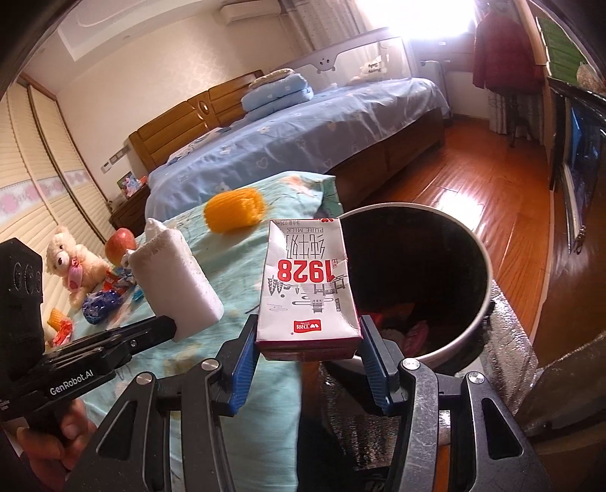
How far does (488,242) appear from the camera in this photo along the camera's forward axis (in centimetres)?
69.2

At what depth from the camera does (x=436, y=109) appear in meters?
1.122

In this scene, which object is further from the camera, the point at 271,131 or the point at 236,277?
the point at 271,131

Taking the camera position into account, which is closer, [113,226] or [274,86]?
[274,86]

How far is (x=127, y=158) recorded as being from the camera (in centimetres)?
176.1

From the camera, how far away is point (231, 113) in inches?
87.14

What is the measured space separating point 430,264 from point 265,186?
295 millimetres

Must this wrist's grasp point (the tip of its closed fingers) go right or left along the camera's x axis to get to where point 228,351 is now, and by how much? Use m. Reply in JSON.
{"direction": "left", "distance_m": 0.033}

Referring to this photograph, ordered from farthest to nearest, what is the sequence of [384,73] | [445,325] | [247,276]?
[384,73] > [445,325] > [247,276]

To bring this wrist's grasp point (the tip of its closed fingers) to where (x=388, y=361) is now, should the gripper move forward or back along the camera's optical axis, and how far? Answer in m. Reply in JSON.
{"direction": "back", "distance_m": 0.050}

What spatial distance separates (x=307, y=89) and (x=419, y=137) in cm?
100.8

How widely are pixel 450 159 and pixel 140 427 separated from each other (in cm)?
163.0

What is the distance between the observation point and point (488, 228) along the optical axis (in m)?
0.734

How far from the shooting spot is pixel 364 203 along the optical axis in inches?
42.71

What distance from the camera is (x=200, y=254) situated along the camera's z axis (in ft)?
1.023

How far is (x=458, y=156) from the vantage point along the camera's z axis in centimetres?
117.7

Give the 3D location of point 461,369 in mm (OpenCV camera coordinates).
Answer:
(127, 91, 147)

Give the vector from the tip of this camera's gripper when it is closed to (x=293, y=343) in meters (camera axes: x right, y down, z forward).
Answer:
(-0.007, 0.000, -0.032)

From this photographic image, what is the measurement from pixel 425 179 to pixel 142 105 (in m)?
2.772

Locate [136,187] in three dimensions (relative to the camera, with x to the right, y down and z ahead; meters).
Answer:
(-1.723, -0.724, 1.794)

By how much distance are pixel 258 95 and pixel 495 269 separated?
183.1cm

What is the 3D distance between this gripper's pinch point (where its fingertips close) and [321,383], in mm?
323

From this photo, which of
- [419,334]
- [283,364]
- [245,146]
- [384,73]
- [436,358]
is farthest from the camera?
[384,73]

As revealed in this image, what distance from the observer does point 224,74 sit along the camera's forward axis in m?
1.992

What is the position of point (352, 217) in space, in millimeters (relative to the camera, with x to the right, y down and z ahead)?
(55, -53, 282)

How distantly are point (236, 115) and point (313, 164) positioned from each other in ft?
7.182

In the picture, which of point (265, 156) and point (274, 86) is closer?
point (265, 156)
